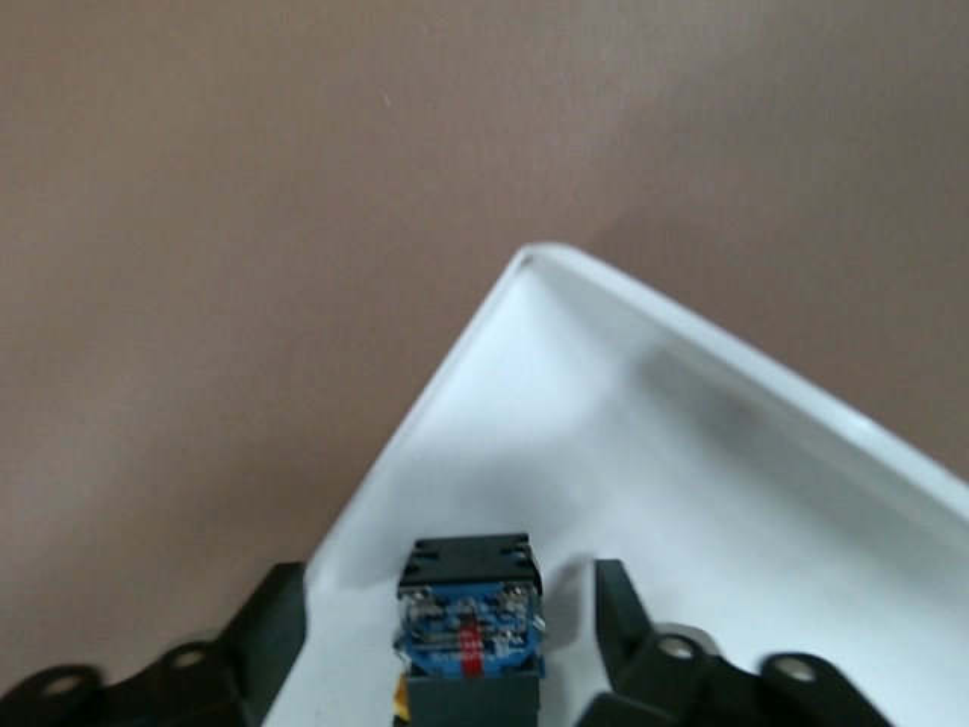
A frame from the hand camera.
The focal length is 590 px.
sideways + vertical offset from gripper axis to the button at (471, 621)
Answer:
right 0.6 centimetres, down 0.5 centimetres
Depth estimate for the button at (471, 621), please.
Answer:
15.0 centimetres
